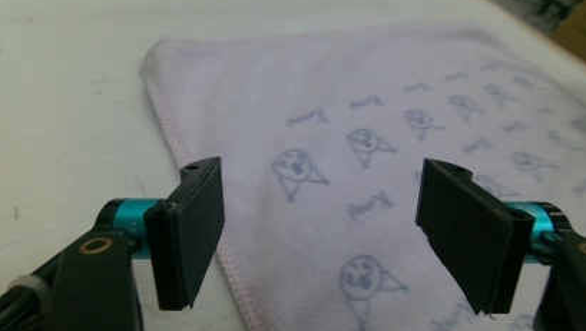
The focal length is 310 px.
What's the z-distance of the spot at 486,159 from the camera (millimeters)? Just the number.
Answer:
209
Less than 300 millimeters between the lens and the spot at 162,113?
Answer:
yes
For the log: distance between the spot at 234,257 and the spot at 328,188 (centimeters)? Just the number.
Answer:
6.0
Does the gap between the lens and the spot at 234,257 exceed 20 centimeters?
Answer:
no
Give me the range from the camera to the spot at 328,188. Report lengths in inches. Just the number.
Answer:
6.3
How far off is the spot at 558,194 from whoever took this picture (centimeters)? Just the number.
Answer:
20.6
